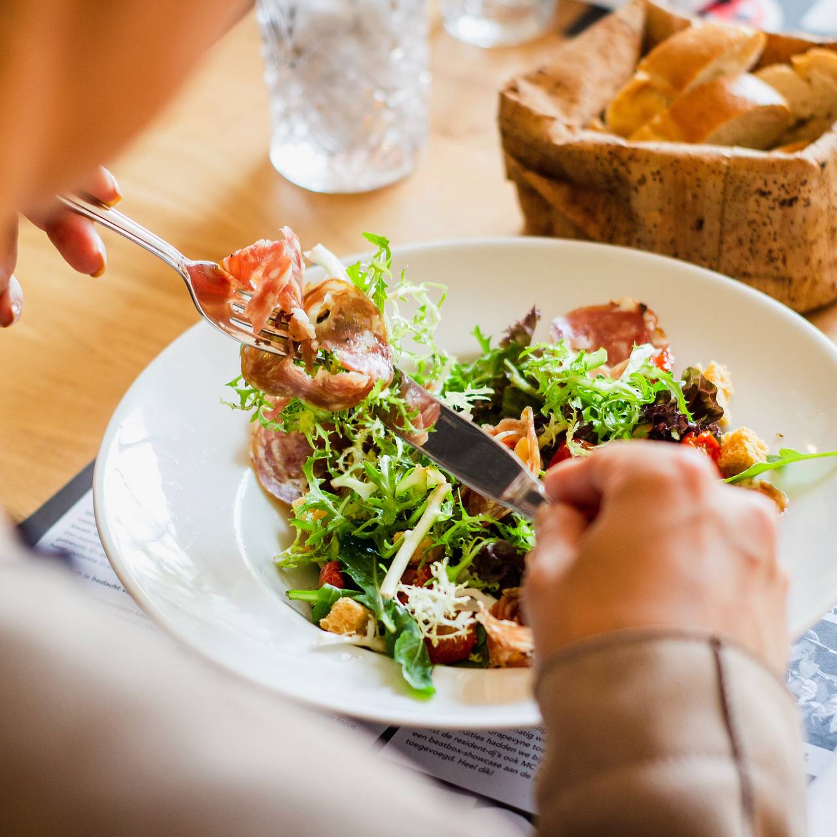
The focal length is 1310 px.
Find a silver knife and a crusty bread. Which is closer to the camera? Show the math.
Silver knife: pixel (467, 451), depth ≈ 54.0 cm
Crusty bread: pixel (723, 116), depth ≈ 69.1 cm
Comparison: 54.0 < 69.1
Closer to the camera: silver knife
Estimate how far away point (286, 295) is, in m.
0.533
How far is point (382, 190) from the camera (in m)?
0.834
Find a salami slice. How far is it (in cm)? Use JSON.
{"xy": [337, 337], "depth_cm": 54.3}
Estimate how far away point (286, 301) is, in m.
0.533
